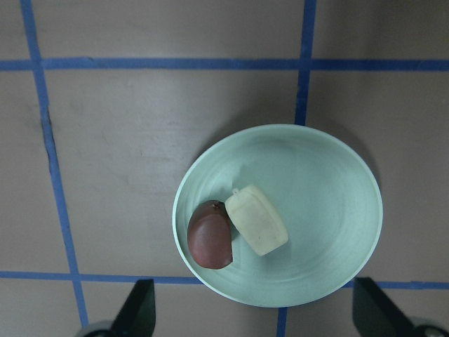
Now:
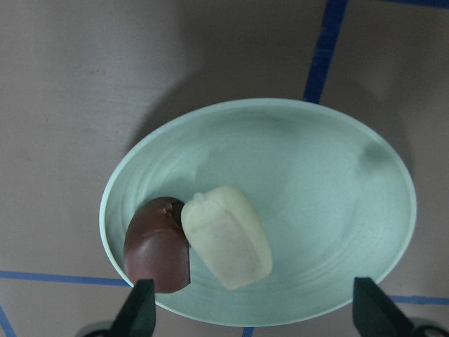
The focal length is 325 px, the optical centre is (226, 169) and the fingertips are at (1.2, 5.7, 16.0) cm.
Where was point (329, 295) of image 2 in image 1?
[338, 274]
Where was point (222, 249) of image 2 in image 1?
[252, 223]
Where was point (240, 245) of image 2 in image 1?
[264, 219]
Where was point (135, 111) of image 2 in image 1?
[194, 144]
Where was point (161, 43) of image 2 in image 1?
[209, 103]
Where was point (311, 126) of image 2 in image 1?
[302, 142]
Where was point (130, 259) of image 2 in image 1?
[192, 237]
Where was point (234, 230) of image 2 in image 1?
[259, 208]
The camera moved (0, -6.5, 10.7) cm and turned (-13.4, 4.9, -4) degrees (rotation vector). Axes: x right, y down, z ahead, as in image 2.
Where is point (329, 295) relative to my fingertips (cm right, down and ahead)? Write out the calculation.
Same point in image 1: (338, 274)
Lens distortion: small
Corrected for the turn = (338, 274) rotated by (13.4, -4.9, 4) degrees = (299, 199)
Shift in y = 199 - 295 = -96 px
Pixels from centre = 199 - 169 = 30 px
Depth = (focal length * move down - pixels from centre * move ahead) / shift = (325 * (-6.5) - 30 * 10.7) / (-96) = (-2112.5 - 321) / (-96) = -2433.5 / (-96) = 25.3 cm
Right of the camera = (x - centre x) * depth / focal length = (329 - 226) * 25.3 / 325 = 8.0 cm
Down from the camera = (y - centre y) * depth / focal length = (295 - 169) * 25.3 / 325 = 9.8 cm
From the fingertips = (right, down, depth) - fingertips = (8.0, 9.8, 25.3) - (1.2, 5.7, 16.0) = (6.8, 4.1, 9.3) cm
Would closing now pinch that exact spot? no
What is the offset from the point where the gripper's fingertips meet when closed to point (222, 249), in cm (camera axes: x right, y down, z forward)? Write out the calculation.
Same point in image 1: (252, 223)
Lens distortion: small
Corrected for the turn = (252, 223) rotated by (13.4, -4.9, 4) degrees = (223, 147)
Shift in y = 147 - 249 = -102 px
Pixels from centre = 147 - 169 = -22 px
Depth = (focal length * move down - pixels from centre * move ahead) / shift = (325 * (-6.5) - (-22) * 10.7) / (-102) = (-2112.5 - (-235.4)) / (-102) = -1877.1 / (-102) = 18.4 cm
Right of the camera = (x - centre x) * depth / focal length = (222 - 226) * 18.4 / 325 = -0.2 cm
Down from the camera = (y - centre y) * depth / focal length = (249 - 169) * 18.4 / 325 = 4.5 cm
From the fingertips = (right, down, depth) - fingertips = (-0.2, 4.5, 18.4) - (1.2, 5.7, 16.0) = (-1.4, -1.2, 2.4) cm
Would closing now pinch that exact spot? no
